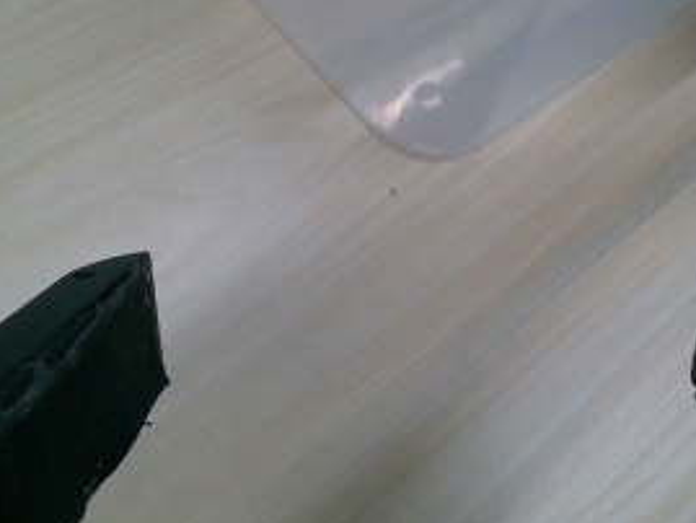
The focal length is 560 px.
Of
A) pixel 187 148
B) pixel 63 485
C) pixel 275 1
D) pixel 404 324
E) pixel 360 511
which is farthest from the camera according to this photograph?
pixel 275 1

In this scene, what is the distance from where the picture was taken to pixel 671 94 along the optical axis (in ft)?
0.743

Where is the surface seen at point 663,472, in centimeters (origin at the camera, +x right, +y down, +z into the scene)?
(9.8, 6.5, 17.0)

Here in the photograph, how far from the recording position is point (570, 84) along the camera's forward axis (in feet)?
0.743

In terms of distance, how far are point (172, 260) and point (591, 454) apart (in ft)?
0.488

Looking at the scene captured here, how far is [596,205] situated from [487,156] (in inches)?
1.75

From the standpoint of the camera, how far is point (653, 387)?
180 mm

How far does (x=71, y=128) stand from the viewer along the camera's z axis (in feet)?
0.690

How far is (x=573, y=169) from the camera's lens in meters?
0.211

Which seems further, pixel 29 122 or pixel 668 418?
pixel 29 122

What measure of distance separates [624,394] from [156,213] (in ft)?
0.553

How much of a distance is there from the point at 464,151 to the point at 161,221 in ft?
0.372

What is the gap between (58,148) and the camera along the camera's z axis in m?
0.207

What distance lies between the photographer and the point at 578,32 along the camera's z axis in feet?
0.780

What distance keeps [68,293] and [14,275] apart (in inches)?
5.19

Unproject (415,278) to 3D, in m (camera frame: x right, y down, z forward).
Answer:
(0.023, 0.006, 0.192)

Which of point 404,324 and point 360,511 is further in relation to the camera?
point 404,324

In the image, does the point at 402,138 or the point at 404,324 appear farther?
the point at 402,138

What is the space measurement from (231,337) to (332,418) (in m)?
0.041

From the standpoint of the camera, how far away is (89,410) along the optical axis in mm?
74

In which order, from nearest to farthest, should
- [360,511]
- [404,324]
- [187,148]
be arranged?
[360,511] < [404,324] < [187,148]

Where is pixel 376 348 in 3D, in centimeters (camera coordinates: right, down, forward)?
(0.9, 2.8, 18.3)

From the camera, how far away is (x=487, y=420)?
0.175 m
